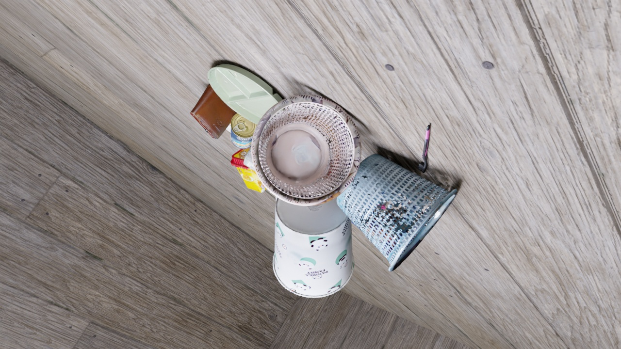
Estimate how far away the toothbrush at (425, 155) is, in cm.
88.0
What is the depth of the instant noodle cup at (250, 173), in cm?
138.3
